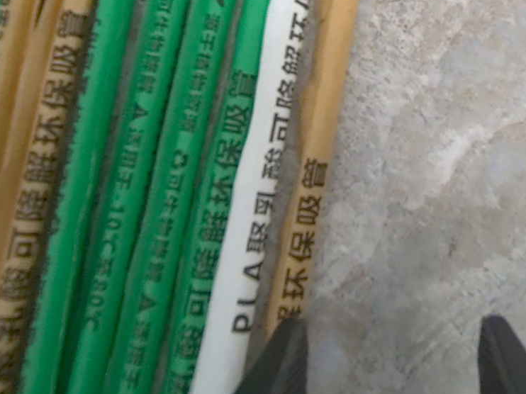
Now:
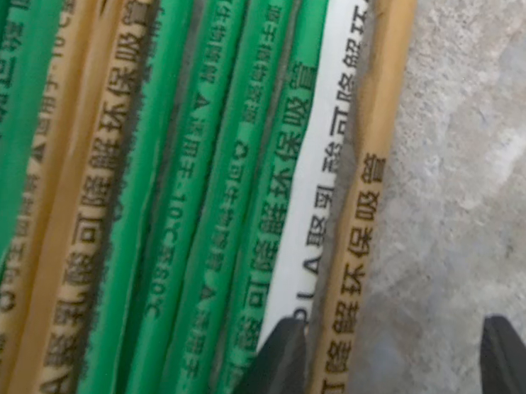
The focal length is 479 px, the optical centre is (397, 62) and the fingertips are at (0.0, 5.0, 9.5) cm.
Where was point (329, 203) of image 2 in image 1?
[270, 209]
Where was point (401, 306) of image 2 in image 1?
[346, 308]
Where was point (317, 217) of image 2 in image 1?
[257, 223]
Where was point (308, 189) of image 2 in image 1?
[249, 196]
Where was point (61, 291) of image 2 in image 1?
out of view
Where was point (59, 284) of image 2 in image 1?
out of view
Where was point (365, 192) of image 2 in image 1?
[306, 197]
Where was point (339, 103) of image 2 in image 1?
[278, 110]
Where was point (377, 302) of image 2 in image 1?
[322, 305]
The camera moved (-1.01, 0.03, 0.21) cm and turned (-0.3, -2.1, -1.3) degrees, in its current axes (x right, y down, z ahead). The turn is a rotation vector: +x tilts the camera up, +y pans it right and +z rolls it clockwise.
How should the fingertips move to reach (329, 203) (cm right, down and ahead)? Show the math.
Same point in image 1: (270, 209)
Lens distortion: small
Without the rotation = (270, 209) rotated by (0.3, 2.1, 1.3) degrees = (286, 202)
Shift in x = 286 − 329 = -43 px
Pixels from centre = 286 − 397 = -111 px
Depth = (focal length × move right − pixels from centre × move ahead) / shift = (479 × (-1.01) − (-111) × 0.21) / (-43) = (-483.79 − (-23.31)) / (-43) = -460.48 / (-43) = 10.7 cm
Right of the camera ≈ -1.5 cm
Down from the camera ≈ 2.9 cm
Offset = (right, down, depth) − fingertips = (-1.5, 2.9, 10.7) − (0.0, 5.0, 9.5) = (-1.5, -2.1, 1.2) cm
Is that point where the fingertips would close? no
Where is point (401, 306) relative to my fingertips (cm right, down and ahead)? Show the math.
Same point in image 1: (346, 308)
Lens distortion: small
Without the rotation = (346, 308) rotated by (0.3, 2.1, 1.3) degrees = (358, 303)
Shift in x = 358 − 401 = -43 px
Pixels from centre = 358 − 397 = -39 px
Depth = (focal length × move right − pixels from centre × move ahead) / shift = (479 × (-1.01) − (-39) × 0.21) / (-43) = (-483.79 − (-8.19)) / (-43) = -475.6 / (-43) = 11.1 cm
Right of the camera ≈ 0.1 cm
Down from the camera ≈ 5.3 cm
Offset = (right, down, depth) − fingertips = (0.1, 5.3, 11.1) − (0.0, 5.0, 9.5) = (0.1, 0.3, 1.6) cm
Is that point where the fingertips would close? maybe
